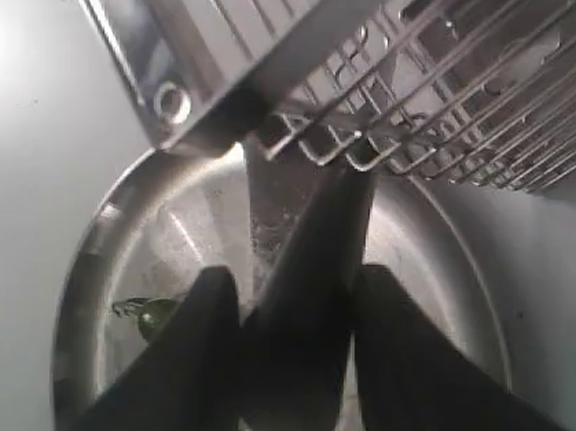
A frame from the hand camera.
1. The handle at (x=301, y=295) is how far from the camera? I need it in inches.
4.5 in
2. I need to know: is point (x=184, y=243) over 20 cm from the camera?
yes
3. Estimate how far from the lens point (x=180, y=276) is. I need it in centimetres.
37.3 cm
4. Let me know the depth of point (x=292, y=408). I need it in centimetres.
10.8 cm
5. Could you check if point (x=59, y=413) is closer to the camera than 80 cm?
yes
